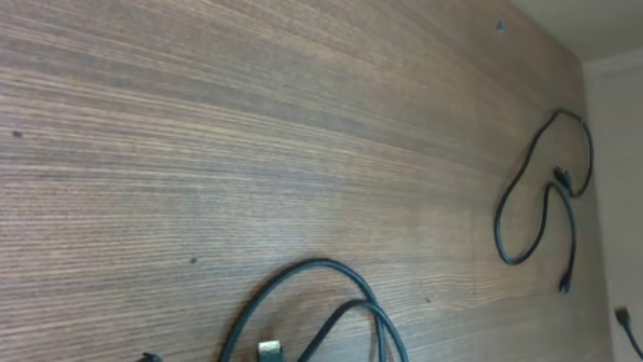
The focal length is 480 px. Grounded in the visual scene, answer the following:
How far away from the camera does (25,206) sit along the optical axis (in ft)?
0.720

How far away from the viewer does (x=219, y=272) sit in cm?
27.8

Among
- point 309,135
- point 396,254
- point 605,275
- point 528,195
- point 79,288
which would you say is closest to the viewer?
point 79,288

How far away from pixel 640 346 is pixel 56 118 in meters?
0.894

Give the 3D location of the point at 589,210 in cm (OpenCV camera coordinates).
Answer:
(45.5, 4.9, 77.0)

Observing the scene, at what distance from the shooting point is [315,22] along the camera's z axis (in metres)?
0.365

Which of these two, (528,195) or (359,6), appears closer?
(359,6)

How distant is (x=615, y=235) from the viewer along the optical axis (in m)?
0.792

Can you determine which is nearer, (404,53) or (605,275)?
(404,53)

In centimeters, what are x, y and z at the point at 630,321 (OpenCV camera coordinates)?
(53.5, 24.2, 76.1)

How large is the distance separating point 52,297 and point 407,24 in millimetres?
364

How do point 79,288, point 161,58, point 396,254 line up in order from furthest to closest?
point 396,254 → point 161,58 → point 79,288

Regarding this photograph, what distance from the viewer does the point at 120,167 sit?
250 millimetres

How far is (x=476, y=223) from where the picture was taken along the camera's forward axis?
49.1cm

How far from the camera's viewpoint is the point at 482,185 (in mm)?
514

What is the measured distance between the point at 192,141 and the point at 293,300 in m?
0.117

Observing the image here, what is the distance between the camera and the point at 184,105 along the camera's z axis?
0.280m

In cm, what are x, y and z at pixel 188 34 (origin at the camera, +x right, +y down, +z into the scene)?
(-7.5, -8.3, 28.9)

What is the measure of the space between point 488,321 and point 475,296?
0.036 m

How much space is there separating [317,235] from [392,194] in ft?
0.310

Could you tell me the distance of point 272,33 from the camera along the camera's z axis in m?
0.334

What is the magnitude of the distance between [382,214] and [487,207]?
0.183 meters

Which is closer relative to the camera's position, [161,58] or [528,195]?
[161,58]
